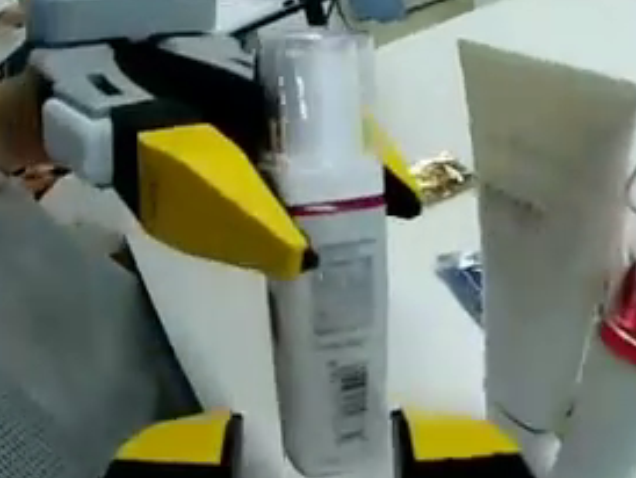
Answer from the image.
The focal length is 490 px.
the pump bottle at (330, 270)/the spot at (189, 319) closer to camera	the pump bottle at (330, 270)
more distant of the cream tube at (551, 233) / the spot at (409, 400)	the spot at (409, 400)
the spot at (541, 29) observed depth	643 millimetres
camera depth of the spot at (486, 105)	132 millimetres
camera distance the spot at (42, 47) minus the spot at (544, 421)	-31 millimetres
